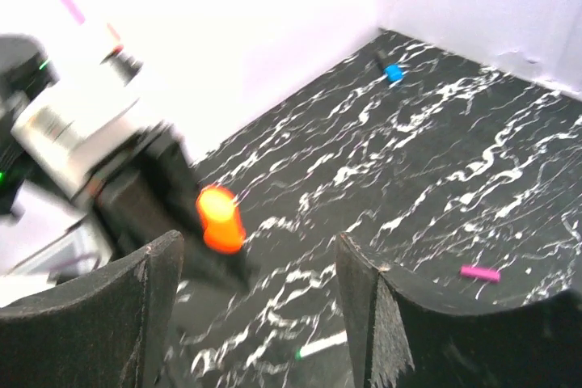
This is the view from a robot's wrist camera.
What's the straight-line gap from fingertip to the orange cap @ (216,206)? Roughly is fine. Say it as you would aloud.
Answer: Fifty-six millimetres
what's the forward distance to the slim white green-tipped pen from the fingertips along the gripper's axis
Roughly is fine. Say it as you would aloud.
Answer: Fifty-six millimetres
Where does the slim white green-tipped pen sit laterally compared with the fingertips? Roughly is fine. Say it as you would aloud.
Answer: Sixty-three millimetres right
